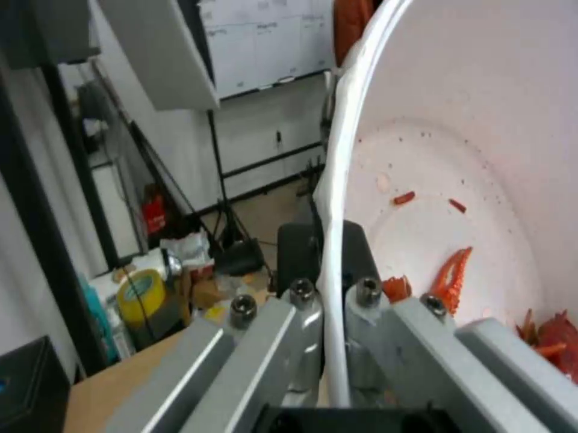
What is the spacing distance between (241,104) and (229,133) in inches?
9.06

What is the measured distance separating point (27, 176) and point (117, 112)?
198.6 cm

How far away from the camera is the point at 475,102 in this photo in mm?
207

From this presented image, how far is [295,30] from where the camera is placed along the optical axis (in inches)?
104.29

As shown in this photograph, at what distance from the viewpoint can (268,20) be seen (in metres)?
2.51

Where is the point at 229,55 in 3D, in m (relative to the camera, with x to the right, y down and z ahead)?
(-0.486, -1.019, 2.418)

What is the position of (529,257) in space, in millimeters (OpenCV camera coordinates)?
(186, 22, 223)

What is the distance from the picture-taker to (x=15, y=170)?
0.49 metres

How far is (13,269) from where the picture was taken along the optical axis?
0.60 metres

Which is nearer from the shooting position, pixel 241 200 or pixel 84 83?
pixel 84 83

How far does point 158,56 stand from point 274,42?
141.6cm

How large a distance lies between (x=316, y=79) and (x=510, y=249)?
3.01 metres

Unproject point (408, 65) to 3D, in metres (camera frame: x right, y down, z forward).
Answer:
(0.075, -0.072, 0.181)

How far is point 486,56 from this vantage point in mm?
189

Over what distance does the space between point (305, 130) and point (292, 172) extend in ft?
1.21

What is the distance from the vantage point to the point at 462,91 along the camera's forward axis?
0.666 feet

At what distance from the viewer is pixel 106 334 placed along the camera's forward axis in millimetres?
808

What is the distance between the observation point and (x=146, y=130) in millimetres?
2438

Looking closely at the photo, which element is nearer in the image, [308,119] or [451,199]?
[451,199]

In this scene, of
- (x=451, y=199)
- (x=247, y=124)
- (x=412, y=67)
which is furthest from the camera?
(x=247, y=124)

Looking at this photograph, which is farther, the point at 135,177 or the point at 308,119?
the point at 308,119

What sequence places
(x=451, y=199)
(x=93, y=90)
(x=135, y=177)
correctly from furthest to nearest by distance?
(x=135, y=177), (x=93, y=90), (x=451, y=199)

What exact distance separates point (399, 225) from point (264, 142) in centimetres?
280.8
